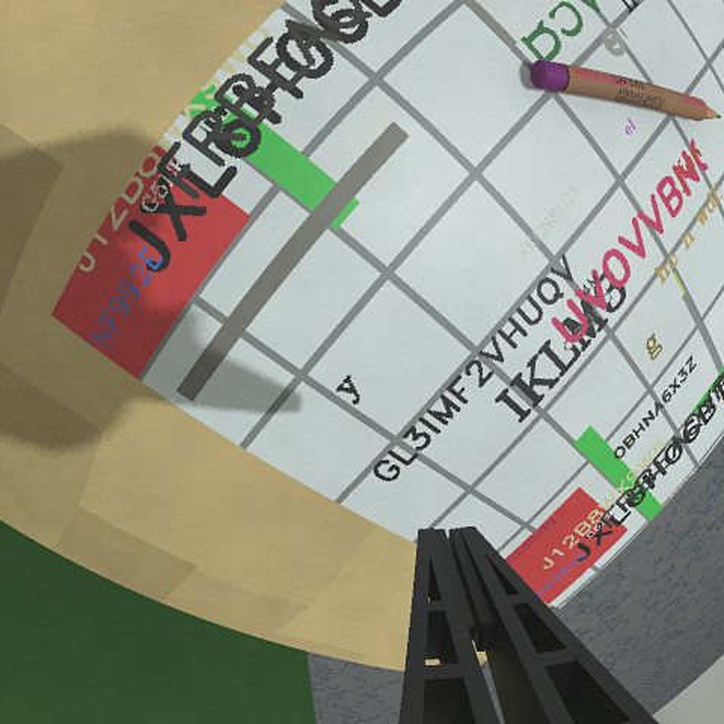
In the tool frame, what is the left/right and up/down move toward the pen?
right 73 mm and up 131 mm
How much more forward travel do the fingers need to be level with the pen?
52 mm
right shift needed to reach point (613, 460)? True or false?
true
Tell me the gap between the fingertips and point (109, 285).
126 mm
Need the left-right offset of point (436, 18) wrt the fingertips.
right 5 mm
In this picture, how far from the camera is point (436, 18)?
117 mm
